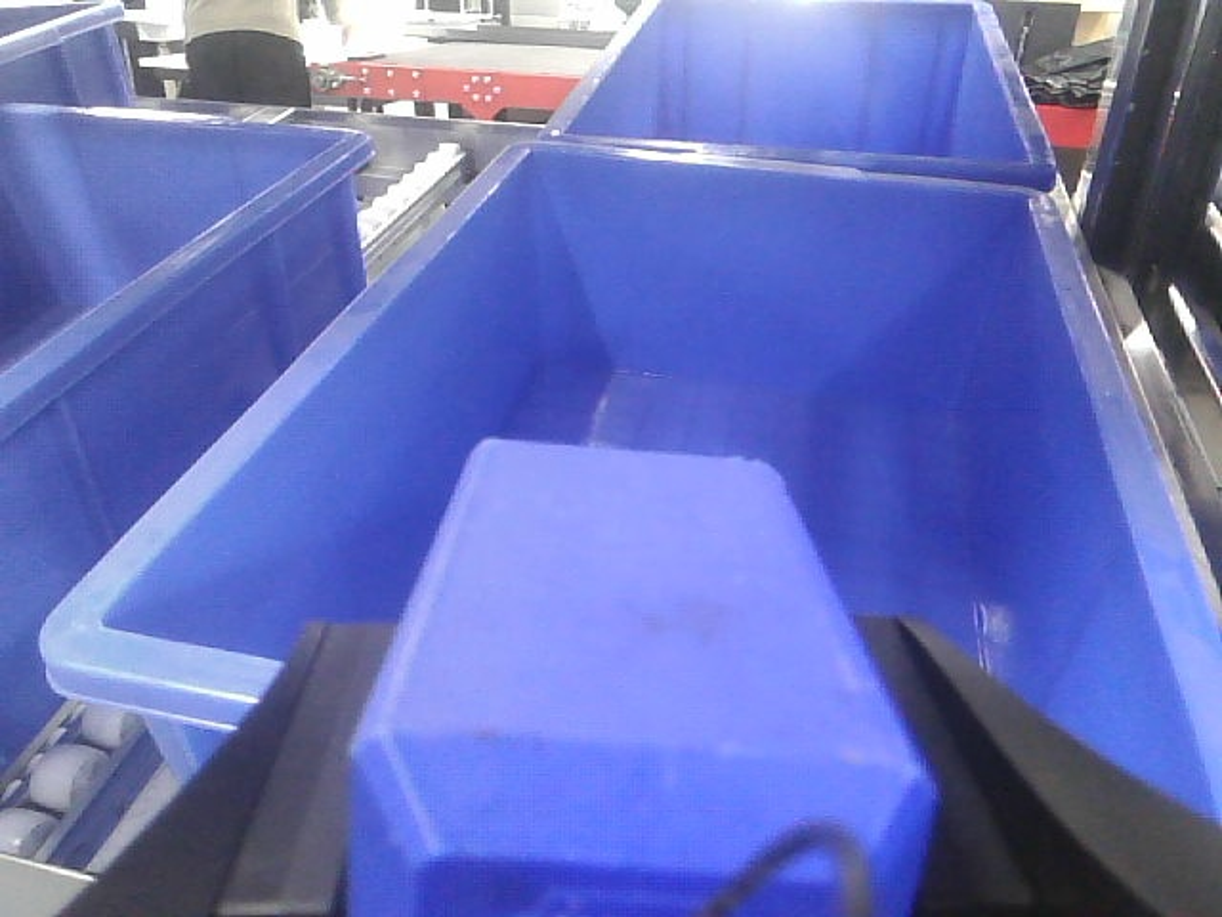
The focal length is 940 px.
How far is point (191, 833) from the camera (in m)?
0.073
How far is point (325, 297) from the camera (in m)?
0.667
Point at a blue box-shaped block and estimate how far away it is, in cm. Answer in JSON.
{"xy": [867, 85], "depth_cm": 104.0}
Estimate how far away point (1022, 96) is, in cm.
75.0
